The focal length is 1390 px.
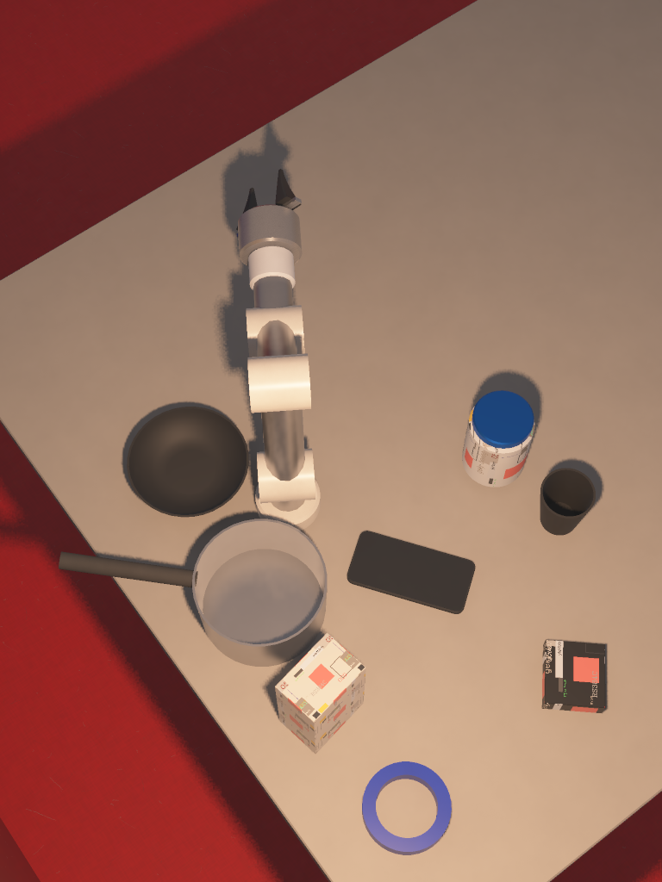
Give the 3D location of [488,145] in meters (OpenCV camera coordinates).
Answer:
(0.244, -0.459, 2.157)

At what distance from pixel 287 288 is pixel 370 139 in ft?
1.479

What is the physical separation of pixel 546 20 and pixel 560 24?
2.5 centimetres

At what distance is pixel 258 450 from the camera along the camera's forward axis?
75.97 inches

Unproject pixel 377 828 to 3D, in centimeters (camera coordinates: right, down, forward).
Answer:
(5.6, 46.9, 168.3)

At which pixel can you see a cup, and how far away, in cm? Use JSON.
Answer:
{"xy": [565, 500], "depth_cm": 188.3}

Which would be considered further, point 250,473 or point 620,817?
point 250,473

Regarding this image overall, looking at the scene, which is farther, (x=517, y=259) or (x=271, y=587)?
(x=517, y=259)

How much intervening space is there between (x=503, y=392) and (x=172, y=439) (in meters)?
0.463

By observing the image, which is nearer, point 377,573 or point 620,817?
point 620,817

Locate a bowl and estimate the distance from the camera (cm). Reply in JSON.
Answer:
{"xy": [188, 462], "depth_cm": 191.8}

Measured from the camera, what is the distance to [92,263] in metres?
2.064

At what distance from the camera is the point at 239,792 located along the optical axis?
2.470 metres

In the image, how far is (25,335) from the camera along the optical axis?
2011 mm

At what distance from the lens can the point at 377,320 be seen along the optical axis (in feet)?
6.628

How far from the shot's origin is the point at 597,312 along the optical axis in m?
2.026

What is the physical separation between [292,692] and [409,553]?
0.315 meters

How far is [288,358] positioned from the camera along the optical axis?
1.653 meters

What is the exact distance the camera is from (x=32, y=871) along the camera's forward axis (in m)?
2.383
